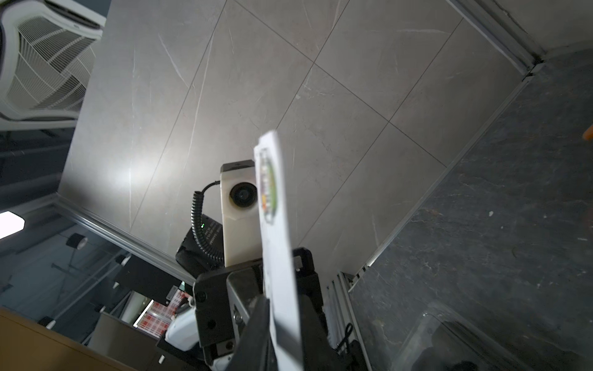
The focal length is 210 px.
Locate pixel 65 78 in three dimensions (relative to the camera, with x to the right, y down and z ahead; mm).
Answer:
(-1584, -725, 1493)

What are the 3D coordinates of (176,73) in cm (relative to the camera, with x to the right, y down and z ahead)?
(-28.5, -27.5, 54.2)

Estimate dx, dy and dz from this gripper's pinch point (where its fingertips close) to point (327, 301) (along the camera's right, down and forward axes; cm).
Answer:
(14.0, 30.6, 59.4)

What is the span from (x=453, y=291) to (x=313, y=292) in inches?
14.17

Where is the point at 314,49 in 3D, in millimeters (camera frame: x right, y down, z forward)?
(74, -318, 520)

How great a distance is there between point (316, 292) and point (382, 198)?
0.522 meters

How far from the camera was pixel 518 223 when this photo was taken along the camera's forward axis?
1.130 feet

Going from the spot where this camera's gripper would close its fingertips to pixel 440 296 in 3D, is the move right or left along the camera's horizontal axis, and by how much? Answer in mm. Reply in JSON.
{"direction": "right", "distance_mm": 293}

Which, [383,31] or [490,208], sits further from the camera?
[383,31]

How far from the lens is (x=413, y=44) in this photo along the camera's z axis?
513 millimetres

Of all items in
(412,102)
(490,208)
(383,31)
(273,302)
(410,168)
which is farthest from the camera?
(410,168)

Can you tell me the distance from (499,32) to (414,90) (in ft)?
0.674

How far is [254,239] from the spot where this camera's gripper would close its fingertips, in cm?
8.5

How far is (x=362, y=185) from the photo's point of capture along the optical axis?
2.017 feet

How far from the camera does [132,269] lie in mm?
755

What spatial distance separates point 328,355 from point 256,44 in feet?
1.962

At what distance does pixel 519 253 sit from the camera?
32.4 cm

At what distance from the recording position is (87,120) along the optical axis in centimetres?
58.0

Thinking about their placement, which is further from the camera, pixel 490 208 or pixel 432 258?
pixel 432 258

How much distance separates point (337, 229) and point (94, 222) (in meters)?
0.762

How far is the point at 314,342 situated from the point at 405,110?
0.625 meters

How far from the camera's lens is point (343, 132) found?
0.574 m

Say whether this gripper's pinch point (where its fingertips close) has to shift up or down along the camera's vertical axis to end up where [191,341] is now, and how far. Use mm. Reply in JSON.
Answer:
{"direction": "down", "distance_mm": 217}

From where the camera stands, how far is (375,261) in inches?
23.34

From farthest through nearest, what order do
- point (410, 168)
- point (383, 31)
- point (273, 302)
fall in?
1. point (410, 168)
2. point (383, 31)
3. point (273, 302)

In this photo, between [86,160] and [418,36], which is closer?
[418,36]

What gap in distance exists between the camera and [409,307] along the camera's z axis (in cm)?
43.4
